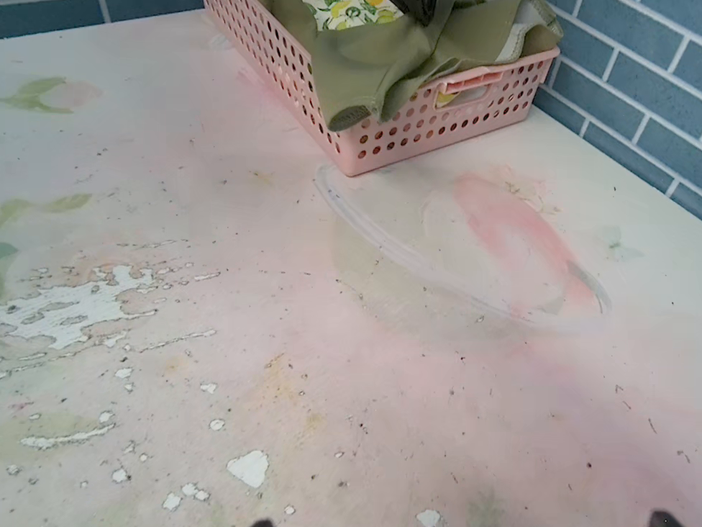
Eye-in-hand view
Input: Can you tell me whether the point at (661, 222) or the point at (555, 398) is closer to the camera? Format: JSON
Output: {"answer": "point at (555, 398)"}
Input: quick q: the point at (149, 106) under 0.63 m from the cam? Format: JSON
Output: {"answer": true}
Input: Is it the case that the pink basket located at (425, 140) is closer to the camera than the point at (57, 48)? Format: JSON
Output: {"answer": true}
